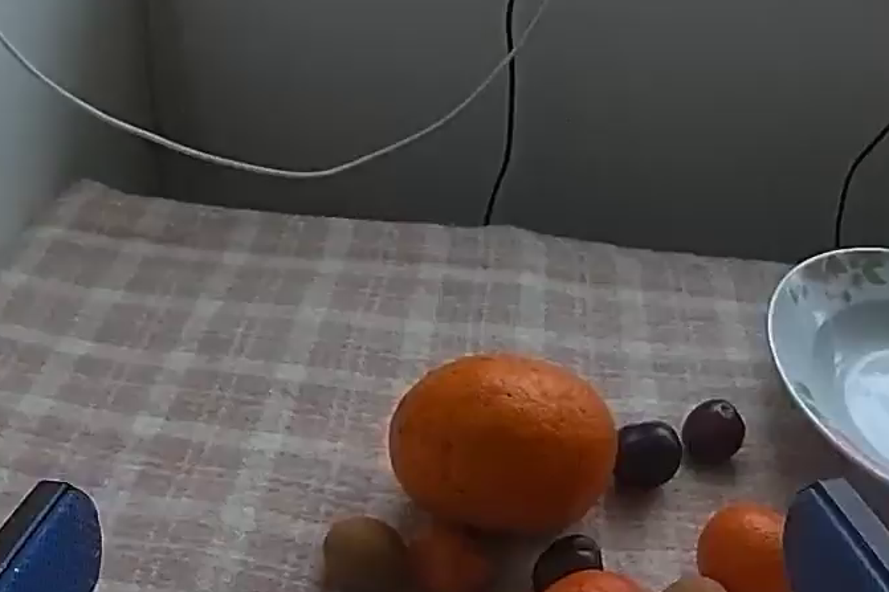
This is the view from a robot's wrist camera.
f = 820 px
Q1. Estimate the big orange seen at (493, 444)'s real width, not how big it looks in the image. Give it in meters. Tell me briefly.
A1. 0.071 m, roughly.

